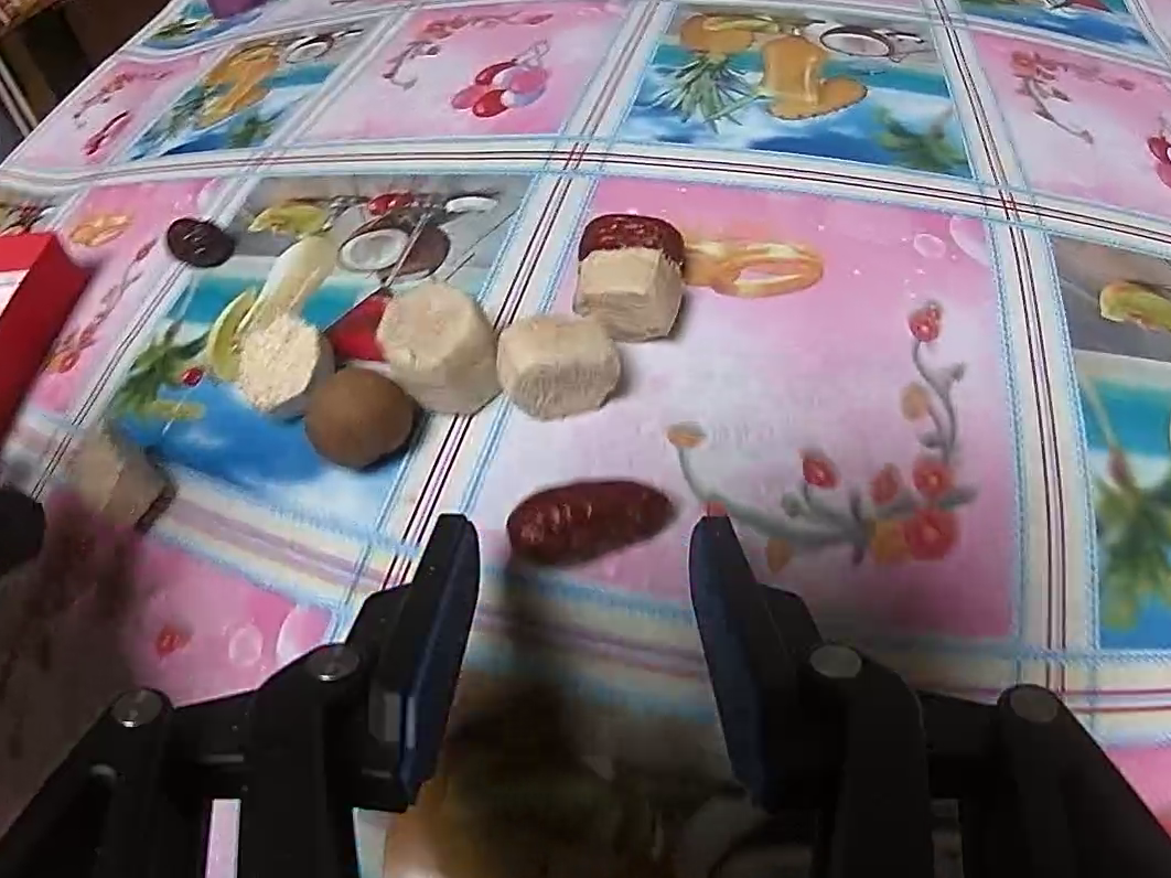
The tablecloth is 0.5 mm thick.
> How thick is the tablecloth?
0.5 mm
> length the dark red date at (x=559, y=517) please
0.035 metres
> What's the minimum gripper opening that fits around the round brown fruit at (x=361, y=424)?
0.027 metres
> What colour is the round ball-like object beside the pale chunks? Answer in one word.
Brown
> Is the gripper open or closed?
The gripper is open.
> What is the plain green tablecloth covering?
The tablecloth isn't plain green; it's a colourful patterned one.
